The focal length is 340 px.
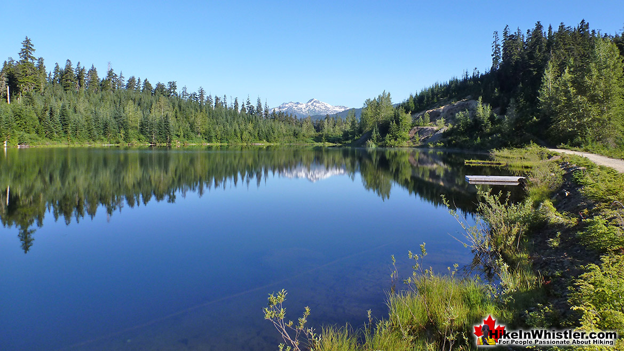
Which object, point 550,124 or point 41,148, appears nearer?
point 550,124

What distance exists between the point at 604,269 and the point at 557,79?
2149 inches

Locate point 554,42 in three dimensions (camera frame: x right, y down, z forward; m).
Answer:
(46.80, -25.62, 64.88)

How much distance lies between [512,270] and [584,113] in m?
33.2

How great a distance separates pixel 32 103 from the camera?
240 feet

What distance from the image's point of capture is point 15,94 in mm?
75500

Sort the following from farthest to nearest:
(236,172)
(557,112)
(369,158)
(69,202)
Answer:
(369,158)
(557,112)
(236,172)
(69,202)

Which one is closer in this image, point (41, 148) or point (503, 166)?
point (503, 166)

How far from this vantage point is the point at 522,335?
452 cm

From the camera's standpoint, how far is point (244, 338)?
526 cm

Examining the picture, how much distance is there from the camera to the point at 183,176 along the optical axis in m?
24.6

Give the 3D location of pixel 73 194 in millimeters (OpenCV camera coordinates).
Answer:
(-11531, 942, 16234)

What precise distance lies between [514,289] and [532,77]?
7060 cm

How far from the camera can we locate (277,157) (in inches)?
1957

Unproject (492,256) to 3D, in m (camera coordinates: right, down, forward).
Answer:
(4.74, 2.14, 8.82)

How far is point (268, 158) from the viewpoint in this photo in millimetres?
45812

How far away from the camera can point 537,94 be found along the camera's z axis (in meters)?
53.0

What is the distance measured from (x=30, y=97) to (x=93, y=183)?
74.7 metres

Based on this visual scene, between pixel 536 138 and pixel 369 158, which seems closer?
pixel 536 138

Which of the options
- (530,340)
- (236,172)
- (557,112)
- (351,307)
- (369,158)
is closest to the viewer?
(530,340)

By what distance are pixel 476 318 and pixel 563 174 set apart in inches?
604

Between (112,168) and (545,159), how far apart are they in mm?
34380

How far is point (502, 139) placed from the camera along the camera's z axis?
147 feet
